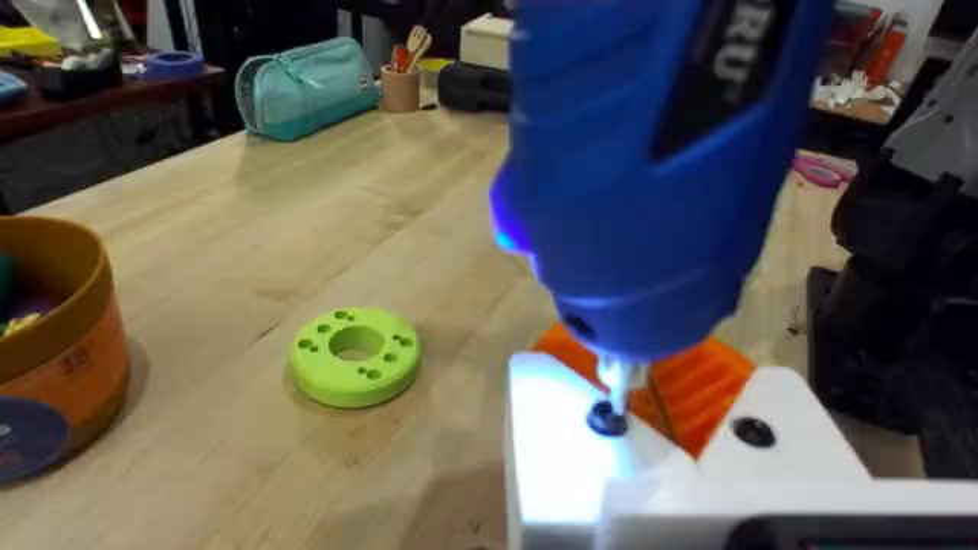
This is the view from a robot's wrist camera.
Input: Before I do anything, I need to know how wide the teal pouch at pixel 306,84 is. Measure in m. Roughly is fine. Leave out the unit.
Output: 0.11
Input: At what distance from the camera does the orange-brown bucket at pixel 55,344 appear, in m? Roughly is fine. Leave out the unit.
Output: 0.28
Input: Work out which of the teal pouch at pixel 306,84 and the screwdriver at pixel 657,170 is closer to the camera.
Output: screwdriver
